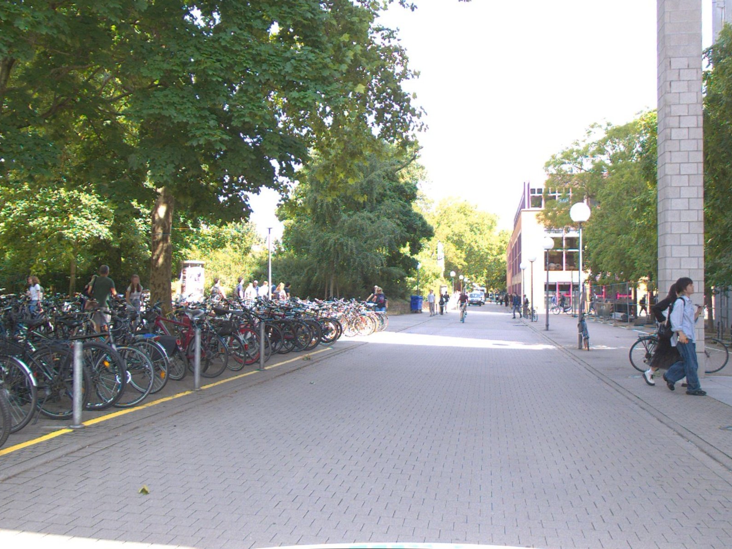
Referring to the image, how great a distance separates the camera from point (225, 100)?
9.04 metres

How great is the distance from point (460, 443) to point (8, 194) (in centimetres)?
1606

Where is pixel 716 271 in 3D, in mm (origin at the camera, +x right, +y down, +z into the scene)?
(7963, -67, 16773)

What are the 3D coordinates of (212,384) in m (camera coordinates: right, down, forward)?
(-2.30, 1.56, 11.04)

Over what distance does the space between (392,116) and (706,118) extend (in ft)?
22.8

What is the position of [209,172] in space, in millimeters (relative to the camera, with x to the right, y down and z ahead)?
(-2531, -1572, 11928)

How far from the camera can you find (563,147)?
52.2m

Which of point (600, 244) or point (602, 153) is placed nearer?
point (600, 244)

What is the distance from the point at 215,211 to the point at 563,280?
6097 centimetres

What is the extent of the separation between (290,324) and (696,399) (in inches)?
349

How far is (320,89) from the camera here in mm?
9245

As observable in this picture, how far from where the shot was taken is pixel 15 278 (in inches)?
1340

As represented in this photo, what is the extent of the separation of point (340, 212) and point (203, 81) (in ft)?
118

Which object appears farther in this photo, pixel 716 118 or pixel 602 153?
pixel 602 153

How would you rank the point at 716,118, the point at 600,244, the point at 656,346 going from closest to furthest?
the point at 656,346, the point at 716,118, the point at 600,244

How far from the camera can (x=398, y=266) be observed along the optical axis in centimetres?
5173

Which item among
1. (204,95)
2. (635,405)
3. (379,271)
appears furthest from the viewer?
(379,271)

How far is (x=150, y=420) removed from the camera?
796cm

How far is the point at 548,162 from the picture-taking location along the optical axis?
5410 centimetres

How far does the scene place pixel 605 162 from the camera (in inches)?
1903

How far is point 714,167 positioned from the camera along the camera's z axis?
17396mm

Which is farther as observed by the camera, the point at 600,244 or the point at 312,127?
the point at 600,244

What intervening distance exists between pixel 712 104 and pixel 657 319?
673 cm
